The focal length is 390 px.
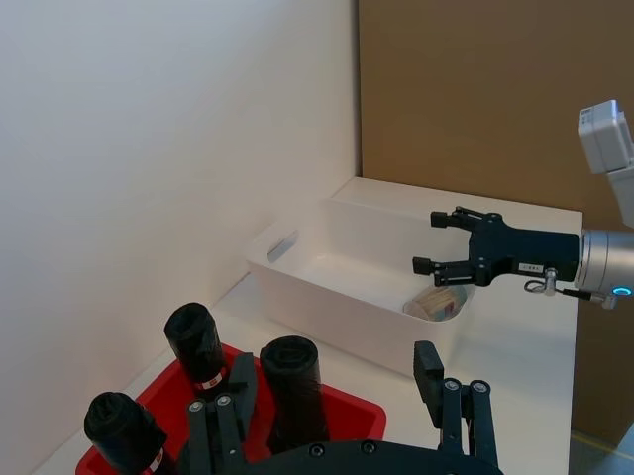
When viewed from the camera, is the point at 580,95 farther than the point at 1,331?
Yes

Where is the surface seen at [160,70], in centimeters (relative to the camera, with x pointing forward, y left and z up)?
(46.0, 18.7, 19.2)

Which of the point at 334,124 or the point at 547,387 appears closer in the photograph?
the point at 547,387

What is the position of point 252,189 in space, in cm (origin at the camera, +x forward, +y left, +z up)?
(65.6, 11.2, 7.2)

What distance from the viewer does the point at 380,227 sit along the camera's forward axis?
612 millimetres

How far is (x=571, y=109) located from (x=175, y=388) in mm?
788

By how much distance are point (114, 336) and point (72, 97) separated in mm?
279

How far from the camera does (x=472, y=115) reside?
2.611 feet

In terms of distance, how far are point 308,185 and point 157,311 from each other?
404mm

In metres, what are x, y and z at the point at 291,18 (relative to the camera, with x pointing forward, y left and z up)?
(0.653, 0.045, 0.361)

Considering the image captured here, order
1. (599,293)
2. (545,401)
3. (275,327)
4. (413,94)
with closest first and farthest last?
(599,293) < (545,401) < (275,327) < (413,94)

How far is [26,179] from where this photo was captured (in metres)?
0.36

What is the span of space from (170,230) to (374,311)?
0.29 metres

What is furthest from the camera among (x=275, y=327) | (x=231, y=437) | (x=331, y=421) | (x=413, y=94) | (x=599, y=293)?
(x=413, y=94)

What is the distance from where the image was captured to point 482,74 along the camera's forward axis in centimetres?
75.3

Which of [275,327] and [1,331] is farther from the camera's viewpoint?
[275,327]

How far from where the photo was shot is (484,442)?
0.13m

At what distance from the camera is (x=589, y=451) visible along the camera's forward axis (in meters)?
1.01

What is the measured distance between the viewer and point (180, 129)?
0.50m

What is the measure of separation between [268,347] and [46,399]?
0.912 ft

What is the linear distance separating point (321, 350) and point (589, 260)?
33.1cm

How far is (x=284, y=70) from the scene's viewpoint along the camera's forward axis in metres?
0.67

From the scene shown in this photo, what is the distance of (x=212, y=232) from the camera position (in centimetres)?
59.2
